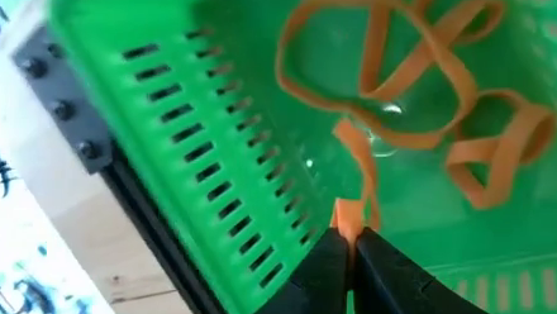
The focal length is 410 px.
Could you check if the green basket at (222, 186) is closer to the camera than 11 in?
yes

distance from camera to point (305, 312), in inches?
The depth is 2.4 in.

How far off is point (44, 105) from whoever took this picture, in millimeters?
It's about 190 mm away.

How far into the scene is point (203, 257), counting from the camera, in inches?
It's 5.0 in away.

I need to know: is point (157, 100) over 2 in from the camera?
yes

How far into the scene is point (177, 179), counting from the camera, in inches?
The depth is 5.0 in.

